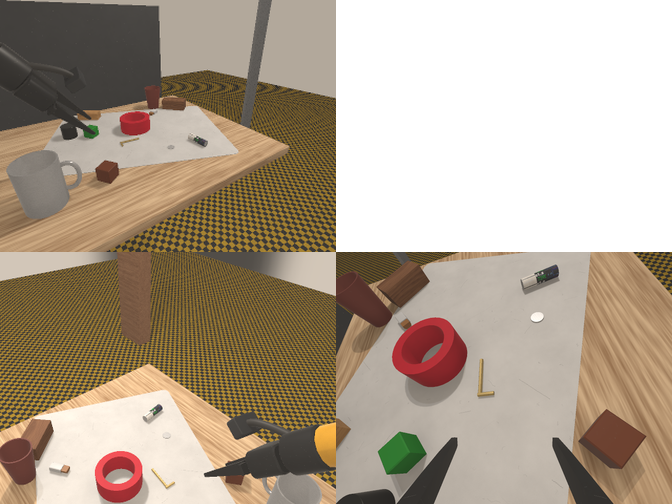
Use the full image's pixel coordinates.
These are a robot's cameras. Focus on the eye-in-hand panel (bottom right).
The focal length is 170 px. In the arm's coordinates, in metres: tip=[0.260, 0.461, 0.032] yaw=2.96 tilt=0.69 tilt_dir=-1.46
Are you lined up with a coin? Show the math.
Coin: pixel (537, 317)
Where the gripper would land if lowered vertically: (525, 451)
Offset right in the image ≈ 0.033 m
Offset up in the image ≈ 0.214 m
Image right, in the arm's axes = (cos(yaw), sin(yaw)) = (cos(2.96), sin(2.96)) = (-0.984, 0.181)
Image up, in the arm's axes = (-sin(yaw), cos(yaw)) = (-0.181, -0.984)
Move = offset right × image right + offset up × image up = 0.033 × (-0.984, 0.181) + 0.214 × (-0.181, -0.984) = (-0.071, -0.205) m
New position = tip + move = (0.260, 0.461) + (-0.071, -0.205) = (0.189, 0.256) m
Length of the move = √((-0.071)² + (-0.205)²) = 0.217 m
Lined up (within 0.02 m)? 0.217 ≥ 0.02, so no
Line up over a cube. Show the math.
Cube: pixel (401, 453)
Where the gripper would land if lowered vertically: (525, 451)
Offset right in the image ≈ -0.150 m
Offset up in the image ≈ -0.003 m
Image right, in the arm's axes = (cos(yaw), sin(yaw)) = (cos(2.96), sin(2.96)) = (-0.984, 0.181)
Image up, in the arm's axes = (-sin(yaw), cos(yaw)) = (-0.181, -0.984)
Move = offset right × image right + offset up × image up = -0.150 × (-0.984, 0.181) + (-0.003) × (-0.181, -0.984) = (0.148, -0.024) m
New position = tip + move = (0.260, 0.461) + (0.148, -0.024) = (0.408, 0.437) m
Length of the move = √(0.148² + (-0.024)²) = 0.150 m
Lined up before the move (within 0.02 m)? 0.150 ≥ 0.02, so no
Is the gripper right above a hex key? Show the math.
Hex key: pixel (481, 381)
Where the gripper would land if lowered vertically: (525, 451)
Offset right in the image ≈ -0.064 m
Offset up in the image ≈ 0.099 m
Image right, in the arm's axes = (cos(yaw), sin(yaw)) = (cos(2.96), sin(2.96)) = (-0.984, 0.181)
Image up, in the arm's axes = (-sin(yaw), cos(yaw)) = (-0.181, -0.984)
Move = offset right × image right + offset up × image up = -0.064 × (-0.984, 0.181) + 0.099 × (-0.181, -0.984) = (0.045, -0.109) m
New position = tip + move = (0.260, 0.461) + (0.045, -0.109) = (0.305, 0.352) m
Length of the move = √(0.045² + (-0.109)²) = 0.118 m
Lined up (within 0.02 m)? 0.118 ≥ 0.02, so no
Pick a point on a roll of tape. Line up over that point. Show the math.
Roll of tape: pixel (421, 344)
Where the gripper would land if lowered vertically: (525, 451)
Offset right in the image ≈ -0.179 m
Offset up in the image ≈ 0.182 m
Image right, in the arm's axes = (cos(yaw), sin(yaw)) = (cos(2.96), sin(2.96)) = (-0.984, 0.181)
Image up, in the arm's axes = (-sin(yaw), cos(yaw)) = (-0.181, -0.984)
Move = offset right × image right + offset up × image up = -0.179 × (-0.984, 0.181) + 0.182 × (-0.181, -0.984) = (0.143, -0.211) m
New position = tip + move = (0.260, 0.461) + (0.143, -0.211) = (0.403, 0.250) m
Length of the move = √(0.143² + (-0.211)²) = 0.255 m
Lined up before the move (within 0.02 m)? 0.255 ≥ 0.02, so no
